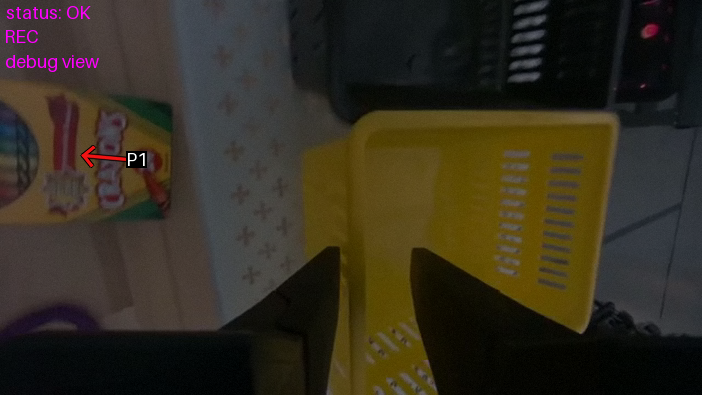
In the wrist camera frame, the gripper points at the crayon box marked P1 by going up.
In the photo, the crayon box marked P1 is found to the left of the gripper.
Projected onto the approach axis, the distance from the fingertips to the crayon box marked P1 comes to 3 inches.
